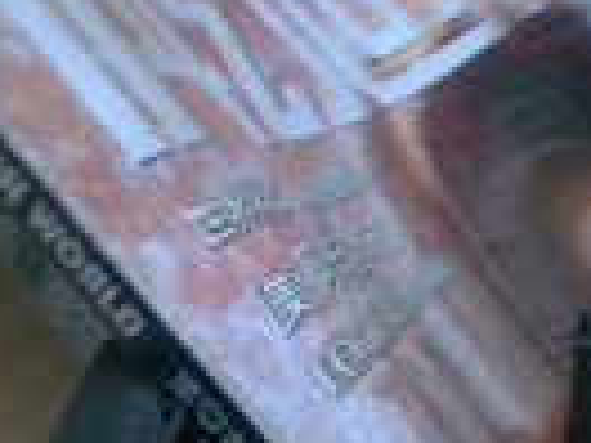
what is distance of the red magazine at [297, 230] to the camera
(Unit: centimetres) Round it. about 13 centimetres
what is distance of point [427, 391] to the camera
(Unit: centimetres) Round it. about 12 centimetres
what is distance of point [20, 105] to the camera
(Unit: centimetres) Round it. about 11 centimetres
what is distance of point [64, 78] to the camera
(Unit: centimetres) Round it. about 12 centimetres
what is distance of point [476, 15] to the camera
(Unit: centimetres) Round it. about 20 centimetres
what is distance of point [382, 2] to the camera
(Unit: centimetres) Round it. about 19 centimetres
